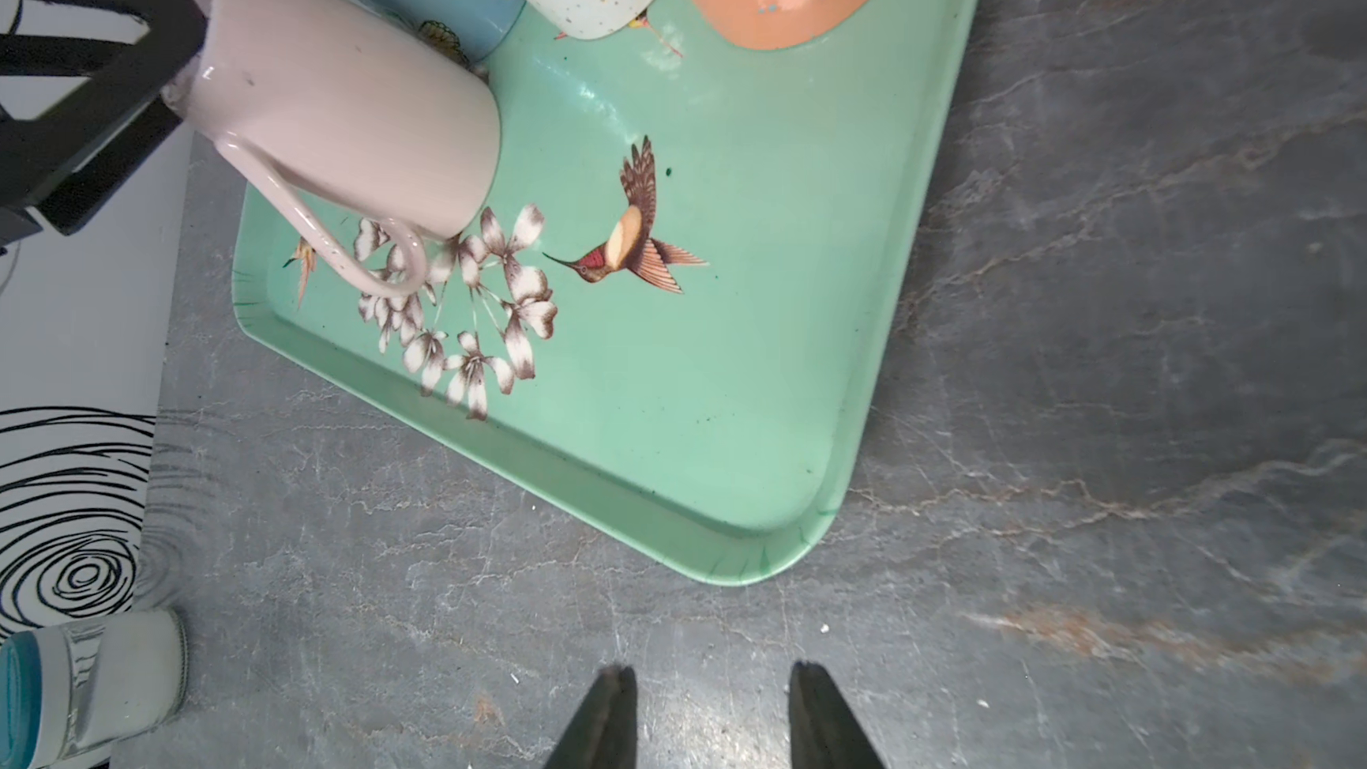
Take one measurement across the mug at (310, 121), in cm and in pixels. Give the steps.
Real span ≈ 8.4 cm
Edges: (263, 195), (379, 15)
Apparent span = √((379 - 263)² + (195 - 15)²) = 214 px
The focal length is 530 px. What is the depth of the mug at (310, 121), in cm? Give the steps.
Distance from the camera = focal length × real span / apparent span = 530 × 8.4 / 214 = 20.8 cm
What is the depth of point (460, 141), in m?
0.24
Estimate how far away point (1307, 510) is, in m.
0.12
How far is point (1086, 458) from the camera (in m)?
0.14
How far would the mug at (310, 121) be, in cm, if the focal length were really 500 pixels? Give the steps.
Distance from the camera = focal length × real span / apparent span = 500 × 8.4 / 214 = 19.6 cm
